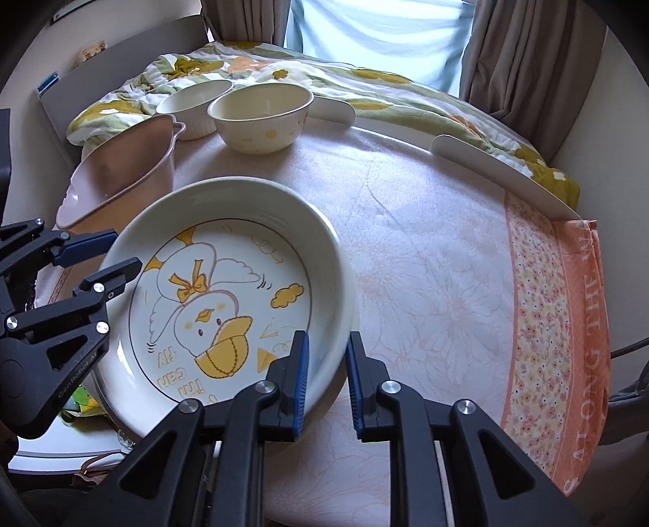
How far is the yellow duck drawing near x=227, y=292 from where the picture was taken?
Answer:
15.4 cm
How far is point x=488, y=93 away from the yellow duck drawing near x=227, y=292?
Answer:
143.5 cm
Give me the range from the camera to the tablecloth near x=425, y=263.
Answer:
19.7 cm
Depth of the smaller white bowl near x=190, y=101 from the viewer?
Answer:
26.6 cm
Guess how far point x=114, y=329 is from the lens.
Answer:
12.5 cm
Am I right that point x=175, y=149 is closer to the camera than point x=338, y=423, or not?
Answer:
No
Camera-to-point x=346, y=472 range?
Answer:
12.2 cm
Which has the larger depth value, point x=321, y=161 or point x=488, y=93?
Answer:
Point x=488, y=93
